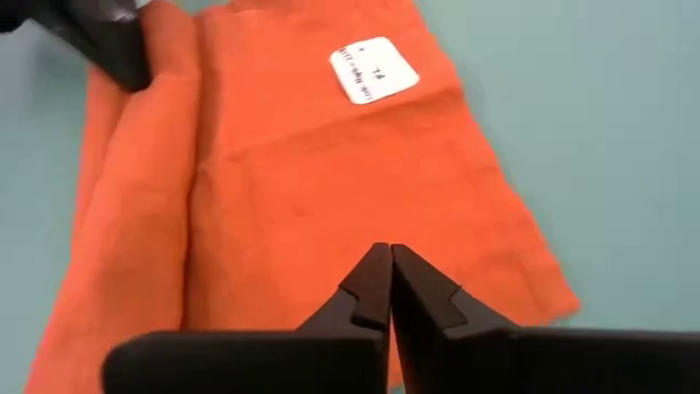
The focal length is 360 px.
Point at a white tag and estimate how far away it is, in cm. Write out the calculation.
Pixel: (375, 72)
Edge pixels: (341, 84), (400, 55)
Size in pixels = sqrt((400 - 341)^2 + (84 - 55)^2) = 66 px
Actual size ≈ 3.9 cm
Distance = focal length * actual size / size in pixels = 360 * 3.9 / 66 = 21.3 cm
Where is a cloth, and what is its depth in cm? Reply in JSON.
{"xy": [329, 175], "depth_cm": 18.6}
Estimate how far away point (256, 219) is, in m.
0.177
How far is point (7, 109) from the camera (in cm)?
23.2
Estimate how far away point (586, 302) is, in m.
0.150
